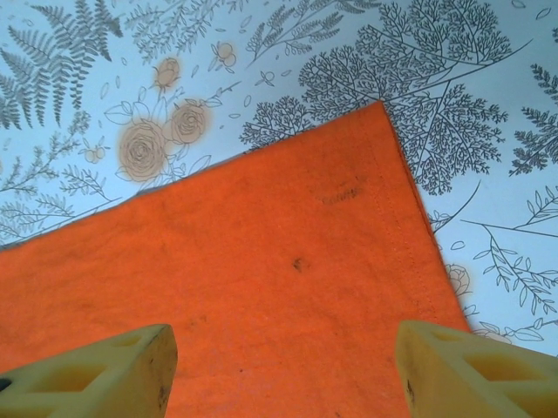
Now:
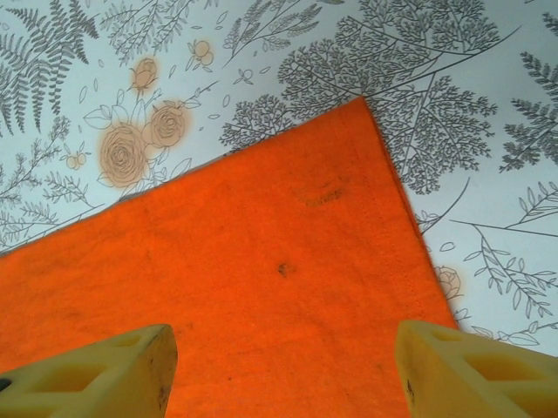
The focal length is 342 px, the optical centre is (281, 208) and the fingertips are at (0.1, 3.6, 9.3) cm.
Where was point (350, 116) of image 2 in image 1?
[369, 119]
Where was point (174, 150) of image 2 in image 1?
[194, 146]
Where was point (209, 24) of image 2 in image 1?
[233, 28]
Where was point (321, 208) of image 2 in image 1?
[337, 206]
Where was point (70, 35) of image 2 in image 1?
[94, 33]
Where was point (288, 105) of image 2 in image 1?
[307, 107]
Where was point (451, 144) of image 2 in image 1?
[463, 148]
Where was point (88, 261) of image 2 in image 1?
[103, 253]
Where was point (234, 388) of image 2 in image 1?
[245, 380]
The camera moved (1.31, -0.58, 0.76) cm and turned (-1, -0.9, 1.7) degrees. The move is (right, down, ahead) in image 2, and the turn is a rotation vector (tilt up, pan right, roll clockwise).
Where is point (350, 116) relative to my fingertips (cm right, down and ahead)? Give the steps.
Match in image 1: (369, 119)
Lens distortion: small
Without the rotation = (369, 119) rotated by (1, 0.9, -1.7) degrees = (372, 110)
Parallax in x = 372 - 350 = 22 px
Pixels from centre = 372 - 281 = 91 px
Depth = (focal length * move right - pixels from centre * move ahead) / parallax = (342 * 1.31 - 91 * 0.76) / 22 = (448.02 - 69.16) / 22 = 378.86 / 22 = 17.2 cm
Right of the camera = (x - centre x) * depth / focal length = (350 - 281) * 17.2 / 342 = 3.5 cm
Down from the camera = (y - centre y) * depth / focal length = (116 - 208) * 17.2 / 342 = -4.6 cm
Offset = (right, down, depth) - fingertips = (3.5, -4.6, 17.2) - (0.1, 3.6, 9.3) = (3.4, -8.2, 7.9) cm
Would closing now pinch that exact spot? no
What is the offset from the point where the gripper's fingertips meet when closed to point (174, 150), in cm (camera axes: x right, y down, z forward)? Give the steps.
Match in image 1: (194, 146)
Lens distortion: small
Without the rotation = (194, 146) rotated by (1, 0.9, -1.7) degrees = (198, 143)
Parallax in x = 198 - 174 = 24 px
Pixels from centre = 198 - 281 = -83 px
Depth = (focal length * move right - pixels from centre * move ahead) / parallax = (342 * 1.31 - (-83) * 0.76) / 24 = (448.02 - (-63.08)) / 24 = 511.1 / 24 = 21.3 cm
Right of the camera = (x - centre x) * depth / focal length = (174 - 281) * 21.3 / 342 = -6.7 cm
Down from the camera = (y - centre y) * depth / focal length = (150 - 208) * 21.3 / 342 = -3.6 cm
Offset = (right, down, depth) - fingertips = (-6.7, -3.6, 21.3) - (0.1, 3.6, 9.3) = (-6.8, -7.2, 12.0) cm
Would closing now pinch that exact spot? no
